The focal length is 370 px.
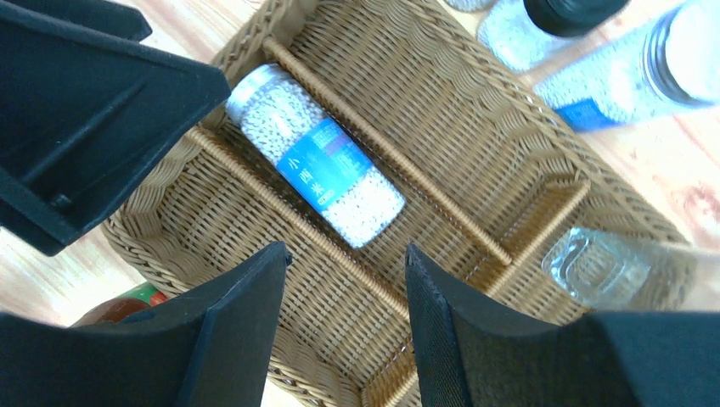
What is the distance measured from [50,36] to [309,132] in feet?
0.573

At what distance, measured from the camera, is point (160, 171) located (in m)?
0.285

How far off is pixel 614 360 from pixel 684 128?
43.1 centimetres

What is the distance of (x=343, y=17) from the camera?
0.317m

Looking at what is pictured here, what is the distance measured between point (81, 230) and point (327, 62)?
255mm

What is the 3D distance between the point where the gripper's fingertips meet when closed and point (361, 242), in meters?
0.133

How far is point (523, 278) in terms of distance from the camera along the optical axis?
33.9cm

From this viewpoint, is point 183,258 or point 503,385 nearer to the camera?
point 503,385

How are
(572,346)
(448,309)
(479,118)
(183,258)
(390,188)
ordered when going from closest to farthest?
1. (572,346)
2. (448,309)
3. (390,188)
4. (183,258)
5. (479,118)

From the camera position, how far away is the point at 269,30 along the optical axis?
0.267 meters

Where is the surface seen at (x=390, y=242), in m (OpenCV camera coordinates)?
(0.030, 0.038, 0.332)

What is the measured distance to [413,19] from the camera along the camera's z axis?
287mm

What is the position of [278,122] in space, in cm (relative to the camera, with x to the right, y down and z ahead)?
(-5.7, -5.7, 26.6)

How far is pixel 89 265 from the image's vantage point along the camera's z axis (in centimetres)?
33.0

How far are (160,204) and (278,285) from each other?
0.230 meters

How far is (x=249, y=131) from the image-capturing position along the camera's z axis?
278 mm

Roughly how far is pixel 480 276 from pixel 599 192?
0.115 metres

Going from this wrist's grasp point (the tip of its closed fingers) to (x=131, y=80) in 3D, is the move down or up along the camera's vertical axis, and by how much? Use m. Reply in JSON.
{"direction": "up", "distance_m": 0.059}

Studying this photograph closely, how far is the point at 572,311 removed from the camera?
34.1 centimetres

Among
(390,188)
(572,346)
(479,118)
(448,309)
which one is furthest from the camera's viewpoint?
(479,118)

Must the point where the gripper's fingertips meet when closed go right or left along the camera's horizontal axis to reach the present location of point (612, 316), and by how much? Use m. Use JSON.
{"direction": "right", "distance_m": 0.029}

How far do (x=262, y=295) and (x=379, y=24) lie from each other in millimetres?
280

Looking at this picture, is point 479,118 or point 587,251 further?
point 479,118

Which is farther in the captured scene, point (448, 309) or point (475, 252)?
point (475, 252)

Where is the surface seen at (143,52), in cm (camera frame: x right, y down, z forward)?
(-6.8, -4.7, 11.5)

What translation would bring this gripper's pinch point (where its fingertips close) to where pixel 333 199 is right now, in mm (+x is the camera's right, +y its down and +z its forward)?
(-11, -21, 121)

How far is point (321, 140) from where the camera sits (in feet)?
0.871
